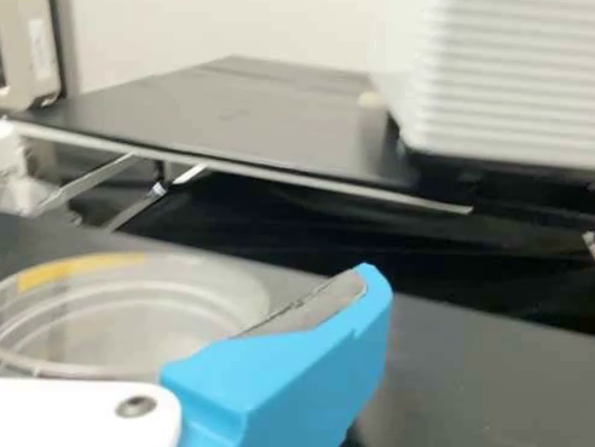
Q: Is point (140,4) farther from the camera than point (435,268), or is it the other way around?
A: point (140,4)
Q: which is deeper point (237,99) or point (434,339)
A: point (237,99)
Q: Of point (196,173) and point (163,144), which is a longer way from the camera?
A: point (196,173)
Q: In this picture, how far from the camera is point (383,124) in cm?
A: ~56.8 centimetres
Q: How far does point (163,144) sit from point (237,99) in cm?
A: ~19.0 centimetres
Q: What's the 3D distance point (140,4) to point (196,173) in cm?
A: ~44.8 centimetres
